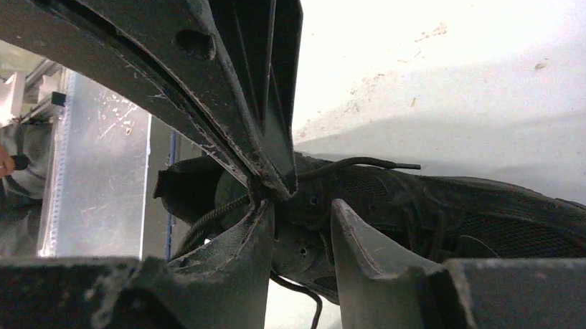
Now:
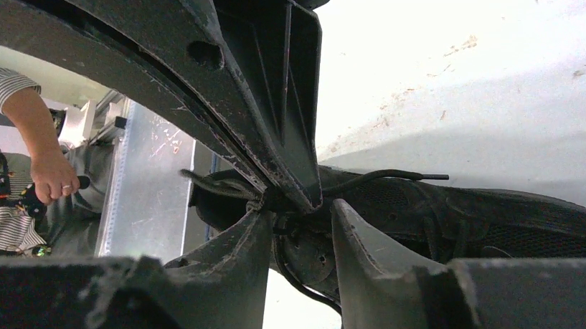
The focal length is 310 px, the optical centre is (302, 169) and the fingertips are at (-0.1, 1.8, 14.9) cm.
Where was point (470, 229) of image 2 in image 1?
[447, 218]
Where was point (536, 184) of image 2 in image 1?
[499, 171]
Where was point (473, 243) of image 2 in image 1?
[449, 232]
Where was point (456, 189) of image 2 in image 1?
[431, 178]
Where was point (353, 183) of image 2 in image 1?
[328, 169]
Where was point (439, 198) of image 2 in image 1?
[416, 188]
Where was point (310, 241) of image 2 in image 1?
[290, 233]
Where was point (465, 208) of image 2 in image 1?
[442, 198]
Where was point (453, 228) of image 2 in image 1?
[431, 218]
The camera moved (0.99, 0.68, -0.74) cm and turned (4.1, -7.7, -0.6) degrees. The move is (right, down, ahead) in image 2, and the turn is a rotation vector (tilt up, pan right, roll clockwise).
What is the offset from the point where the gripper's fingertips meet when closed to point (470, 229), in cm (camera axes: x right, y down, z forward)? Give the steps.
Same point in image 1: (447, 218)
Lens distortion: small
Corrected for the turn = (447, 218) rotated by (-4.1, 7.7, 0.6) degrees = (504, 248)
Disparity in x = 504 - 470 = 34 px
Pixels from centre = 504 - 302 = 202 px
Depth = (focal length · move right - pixels from centre · move ahead) / disparity = (310 · 0.99 - 202 · (-0.74)) / 34 = (306.9 - (-149.48)) / 34 = 456.38 / 34 = 13.4 cm
Right of the camera = (x - centre x) · depth / focal length = (470 - 302) · 13.4 / 310 = 7.3 cm
Down from the camera = (y - centre y) · depth / focal length = (229 - 169) · 13.4 / 310 = 2.6 cm
From the fingertips = (right, down, depth) - fingertips = (7.3, 2.6, 13.4) - (-0.1, 1.8, 14.9) = (7.4, 0.8, -1.5) cm
Would closing now pinch that exact spot? no
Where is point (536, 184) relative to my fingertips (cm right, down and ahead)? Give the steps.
Same point in image 1: (499, 171)
Lens distortion: small
Corrected for the turn = (499, 171) rotated by (-4.1, 7.7, 0.6) degrees = (564, 197)
Disparity in x = 564 - 536 = 28 px
Pixels from centre = 564 - 302 = 262 px
Depth = (focal length · move right - pixels from centre · move ahead) / disparity = (310 · 0.99 - 262 · (-0.74)) / 28 = (306.9 - (-193.88)) / 28 = 500.78 / 28 = 17.9 cm
Right of the camera ≈ 13.7 cm
Down from the camera ≈ 0.9 cm
From the fingertips = (right, down, depth) - fingertips = (13.7, 0.9, 17.9) - (-0.1, 1.8, 14.9) = (13.8, -0.9, 3.0) cm
Would closing now pinch that exact spot? no
